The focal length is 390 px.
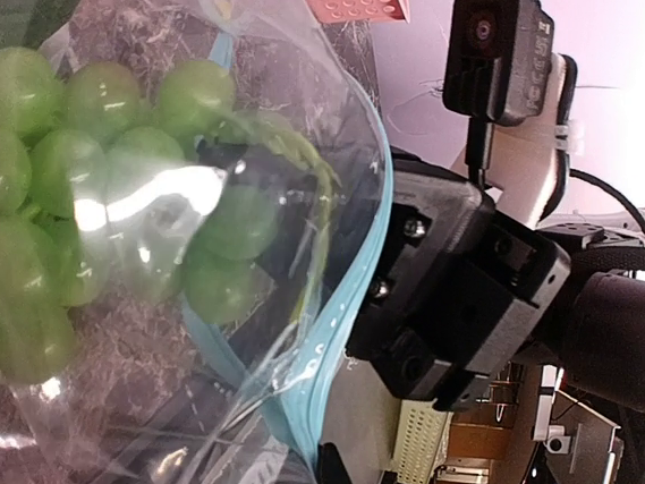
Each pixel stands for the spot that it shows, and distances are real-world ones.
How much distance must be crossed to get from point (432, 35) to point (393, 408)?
62.8cm

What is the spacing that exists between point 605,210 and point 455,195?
2.070 feet

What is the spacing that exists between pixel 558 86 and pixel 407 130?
1.740ft

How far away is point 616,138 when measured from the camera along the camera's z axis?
1.606 feet

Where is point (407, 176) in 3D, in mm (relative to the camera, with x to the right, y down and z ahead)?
(24, -18, 106)

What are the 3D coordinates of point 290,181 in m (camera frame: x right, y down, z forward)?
(-0.008, -0.016, 0.099)

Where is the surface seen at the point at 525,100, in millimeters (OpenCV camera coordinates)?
(67, -47, 111)

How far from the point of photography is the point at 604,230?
0.21 metres

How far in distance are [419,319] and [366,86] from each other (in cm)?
41.2

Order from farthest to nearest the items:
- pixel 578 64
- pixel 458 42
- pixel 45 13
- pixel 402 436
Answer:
pixel 402 436 > pixel 578 64 > pixel 458 42 > pixel 45 13

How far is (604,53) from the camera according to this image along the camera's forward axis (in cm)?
45.2

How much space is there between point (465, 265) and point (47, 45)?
15.4cm

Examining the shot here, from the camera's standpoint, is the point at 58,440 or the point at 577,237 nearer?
the point at 58,440

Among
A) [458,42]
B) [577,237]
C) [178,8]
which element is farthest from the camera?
[577,237]

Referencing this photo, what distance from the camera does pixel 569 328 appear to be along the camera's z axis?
142 mm

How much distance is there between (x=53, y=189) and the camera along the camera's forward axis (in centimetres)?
8.1

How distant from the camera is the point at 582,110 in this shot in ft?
1.64

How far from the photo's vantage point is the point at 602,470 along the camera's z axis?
0.39m

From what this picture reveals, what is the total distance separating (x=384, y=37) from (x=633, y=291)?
560 millimetres

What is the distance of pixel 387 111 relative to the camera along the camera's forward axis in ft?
2.02

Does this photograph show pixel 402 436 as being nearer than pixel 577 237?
No

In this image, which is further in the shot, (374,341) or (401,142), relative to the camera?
(401,142)

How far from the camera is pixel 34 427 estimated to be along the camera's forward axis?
93 mm
